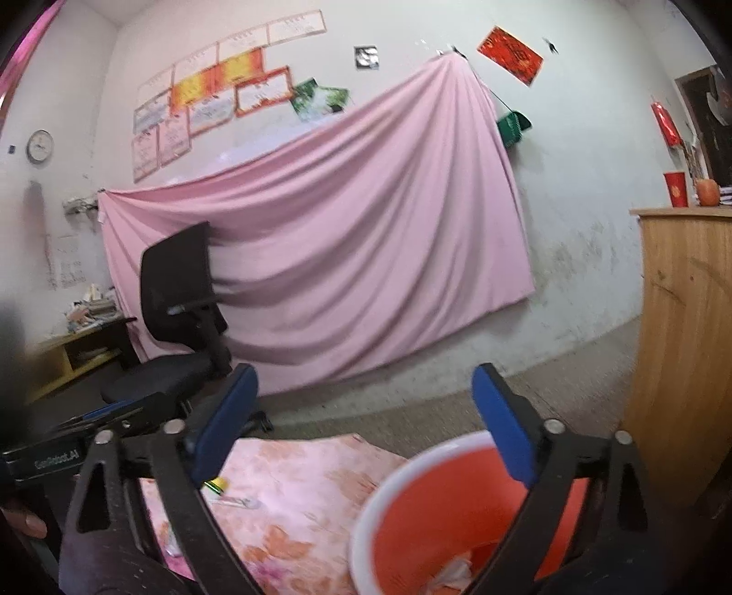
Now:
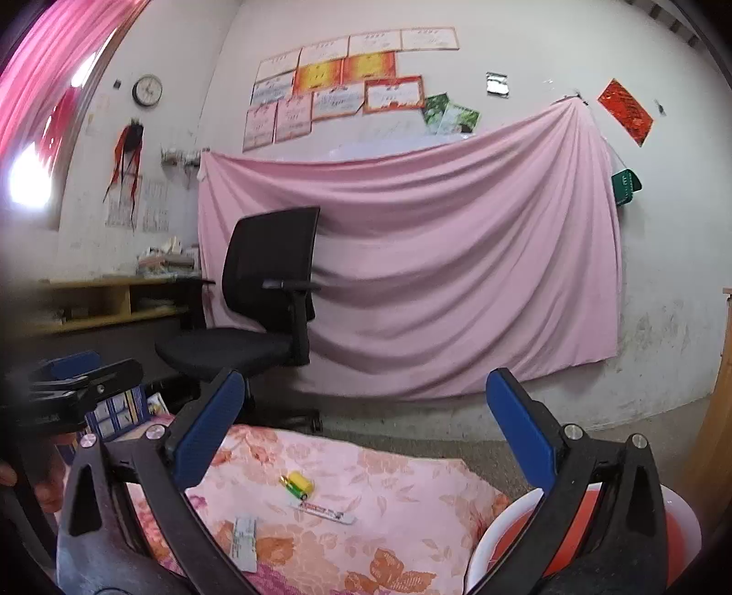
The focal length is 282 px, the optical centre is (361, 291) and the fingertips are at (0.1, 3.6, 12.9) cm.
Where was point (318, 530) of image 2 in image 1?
[230, 516]
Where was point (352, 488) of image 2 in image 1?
[255, 477]
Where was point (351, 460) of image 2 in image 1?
[253, 453]
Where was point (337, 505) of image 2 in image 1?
[245, 493]
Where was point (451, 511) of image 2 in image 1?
[335, 485]
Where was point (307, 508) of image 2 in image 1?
[223, 500]
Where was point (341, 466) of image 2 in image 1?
[247, 460]
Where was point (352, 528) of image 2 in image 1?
[256, 511]
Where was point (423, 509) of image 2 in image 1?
[310, 486]
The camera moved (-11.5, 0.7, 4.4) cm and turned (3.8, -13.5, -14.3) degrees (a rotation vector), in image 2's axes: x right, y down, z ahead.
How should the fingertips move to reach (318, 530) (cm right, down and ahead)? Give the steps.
Match in image 1: (230, 516)
Lens distortion: too large to triangulate
Depth: about 19.1 cm
Right of the camera: about -4.1 cm
Down from the camera: about 22.4 cm
From the fingertips = (right, down, depth) - fingertips = (-4.1, 22.4, 19.1) - (0.1, 3.6, 12.9) = (-4.2, 18.8, 6.2) cm
Between the fingers? no
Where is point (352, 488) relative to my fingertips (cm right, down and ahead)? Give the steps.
Match in image 1: (255, 477)
Lens distortion: too large to triangulate
Depth: about 26.0 cm
Right of the camera: about -1.0 cm
Down from the camera: about 22.1 cm
From the fingertips = (right, down, depth) - fingertips = (-1.0, 22.1, 26.0) - (0.1, 3.6, 12.9) = (-1.1, 18.5, 13.1) cm
Between the fingers? no
